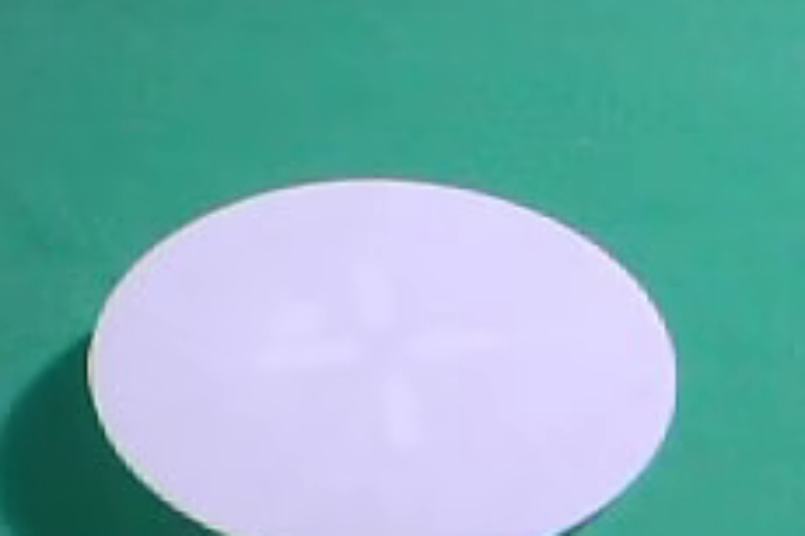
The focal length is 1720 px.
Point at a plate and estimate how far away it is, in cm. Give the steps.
Pixel: (379, 376)
Edges: (89, 374), (677, 374)
Apparent size = 677 - 89 = 588 px
Physical size ≈ 11.8 cm
Distance from the camera = focal length × physical size / apparent size = 1720 × 11.8 / 588 = 34.5 cm
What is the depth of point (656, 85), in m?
0.438
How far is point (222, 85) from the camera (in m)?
0.455
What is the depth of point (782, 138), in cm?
41.3
